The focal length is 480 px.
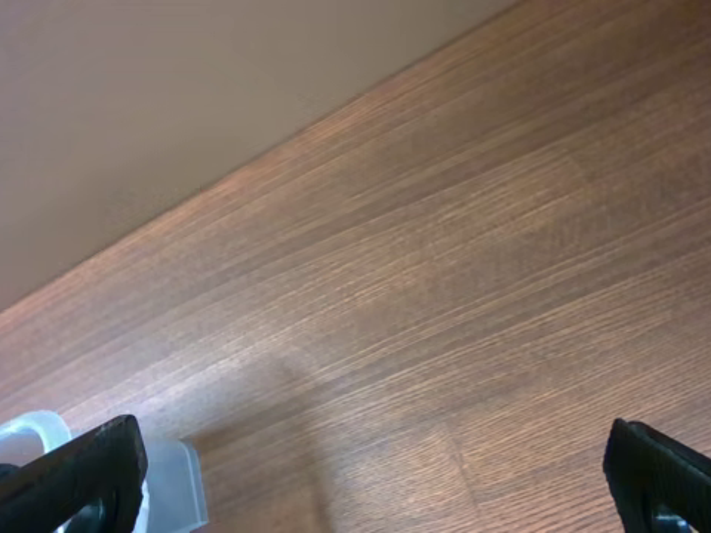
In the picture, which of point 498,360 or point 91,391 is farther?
point 91,391

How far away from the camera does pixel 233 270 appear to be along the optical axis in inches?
16.95

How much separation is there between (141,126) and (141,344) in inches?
7.49

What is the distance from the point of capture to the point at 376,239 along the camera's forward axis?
39.0 centimetres

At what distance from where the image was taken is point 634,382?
0.971ft

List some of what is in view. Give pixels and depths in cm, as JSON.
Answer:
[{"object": "container", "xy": [178, 467], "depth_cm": 39.2}]

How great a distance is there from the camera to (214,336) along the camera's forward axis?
1.369 feet

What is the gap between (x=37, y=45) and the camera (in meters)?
0.297

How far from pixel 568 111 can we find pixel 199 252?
338 millimetres

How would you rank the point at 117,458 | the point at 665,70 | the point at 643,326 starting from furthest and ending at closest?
1. the point at 665,70
2. the point at 643,326
3. the point at 117,458

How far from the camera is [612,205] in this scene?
33.3 cm

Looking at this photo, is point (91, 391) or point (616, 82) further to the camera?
point (91, 391)

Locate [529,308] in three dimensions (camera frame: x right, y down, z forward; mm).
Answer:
(123, 30, 333)

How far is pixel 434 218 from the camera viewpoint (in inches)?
14.88

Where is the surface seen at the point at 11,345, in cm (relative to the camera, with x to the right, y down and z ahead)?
(-34.2, 7.9, 49.9)

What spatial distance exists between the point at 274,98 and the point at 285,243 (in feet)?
0.399

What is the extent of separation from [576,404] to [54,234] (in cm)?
45.7

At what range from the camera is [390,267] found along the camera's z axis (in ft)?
1.244
